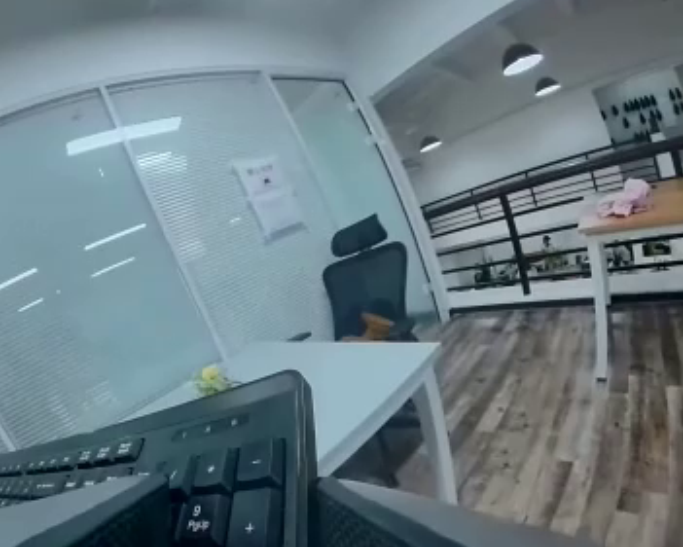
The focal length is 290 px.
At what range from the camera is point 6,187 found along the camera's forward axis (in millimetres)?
451

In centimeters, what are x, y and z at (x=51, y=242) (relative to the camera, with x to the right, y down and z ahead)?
(-76.6, -13.1, 55.4)

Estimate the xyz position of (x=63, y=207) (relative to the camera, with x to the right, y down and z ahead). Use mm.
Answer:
(-730, -229, 573)

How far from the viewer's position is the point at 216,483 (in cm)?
7.7

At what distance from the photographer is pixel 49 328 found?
56.2cm

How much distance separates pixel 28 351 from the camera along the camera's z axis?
51.2cm

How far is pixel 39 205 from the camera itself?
1.719 ft

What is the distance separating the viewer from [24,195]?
0.489 metres

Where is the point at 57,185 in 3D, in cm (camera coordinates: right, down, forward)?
(-73.4, -29.1, 55.7)

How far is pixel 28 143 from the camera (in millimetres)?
486

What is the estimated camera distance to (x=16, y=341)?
1.609 ft

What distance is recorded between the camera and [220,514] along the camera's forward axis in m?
0.071
